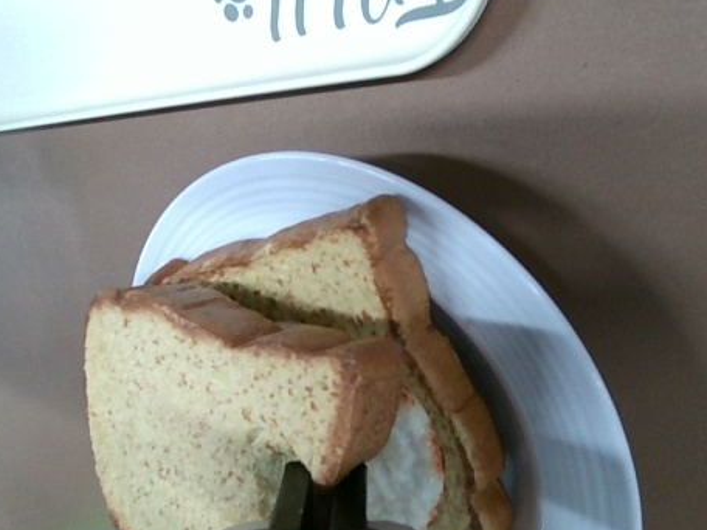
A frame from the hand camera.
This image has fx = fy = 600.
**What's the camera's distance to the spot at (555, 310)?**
15.5 centimetres

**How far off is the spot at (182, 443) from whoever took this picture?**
18.1 centimetres

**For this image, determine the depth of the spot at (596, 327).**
18.4 centimetres

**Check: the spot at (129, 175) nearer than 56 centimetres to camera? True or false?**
true

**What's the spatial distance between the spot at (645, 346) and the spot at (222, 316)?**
12.6 centimetres

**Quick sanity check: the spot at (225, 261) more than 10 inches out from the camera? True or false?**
false

